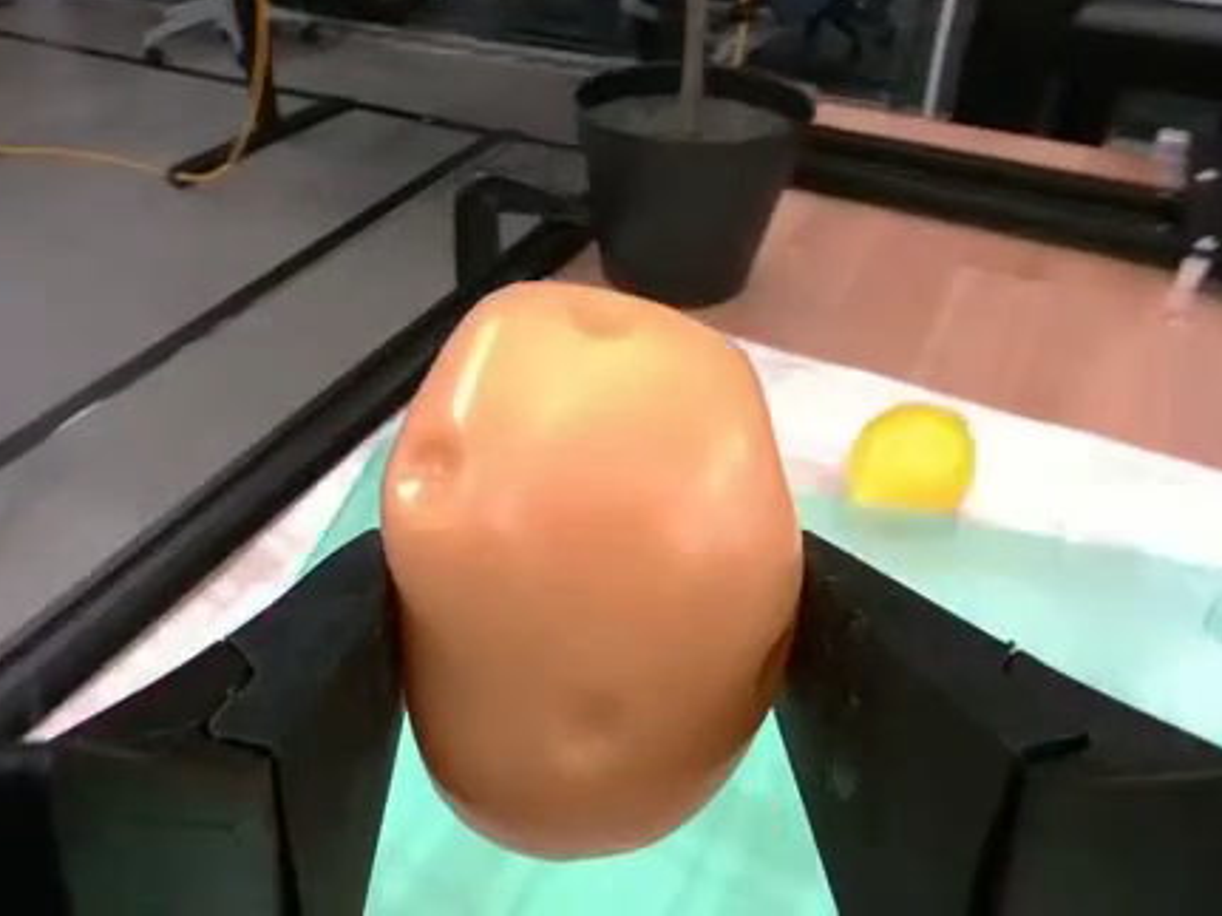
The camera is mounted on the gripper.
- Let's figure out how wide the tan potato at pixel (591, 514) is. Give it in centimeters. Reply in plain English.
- The tan potato at pixel (591, 514) is approximately 3.9 centimeters in width.
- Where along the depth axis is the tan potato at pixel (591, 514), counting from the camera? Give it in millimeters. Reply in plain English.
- The z-distance from the camera to the tan potato at pixel (591, 514) is 83 millimeters.
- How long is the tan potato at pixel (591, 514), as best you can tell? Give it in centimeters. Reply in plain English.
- End to end, the tan potato at pixel (591, 514) spans about 5.7 centimeters.
